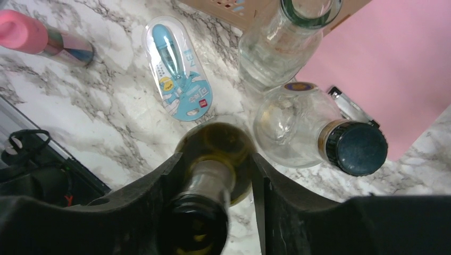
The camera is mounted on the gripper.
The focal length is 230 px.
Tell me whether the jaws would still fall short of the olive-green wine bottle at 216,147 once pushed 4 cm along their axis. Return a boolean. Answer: False
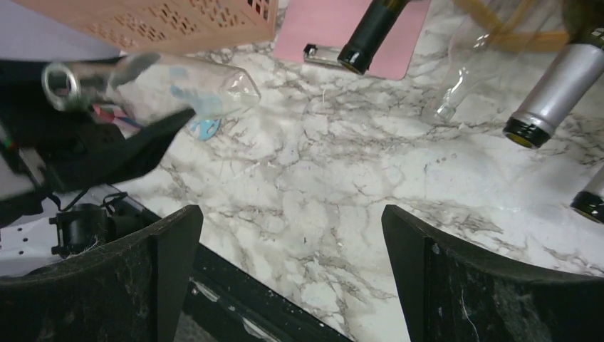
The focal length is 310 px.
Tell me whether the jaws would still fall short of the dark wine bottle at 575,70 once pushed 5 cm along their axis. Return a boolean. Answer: True
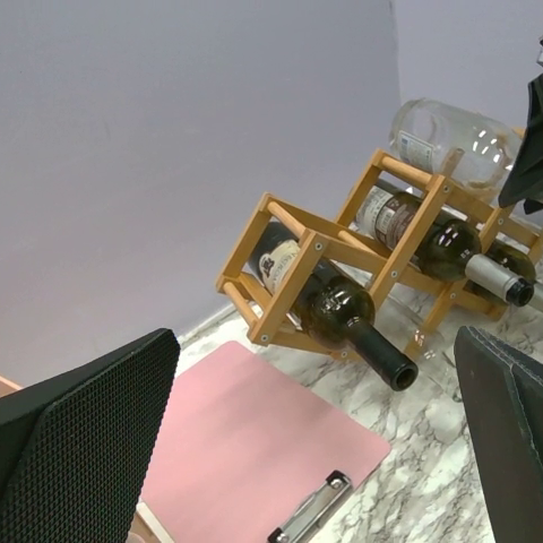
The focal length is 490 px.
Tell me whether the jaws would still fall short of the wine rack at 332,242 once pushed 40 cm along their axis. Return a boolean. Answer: False
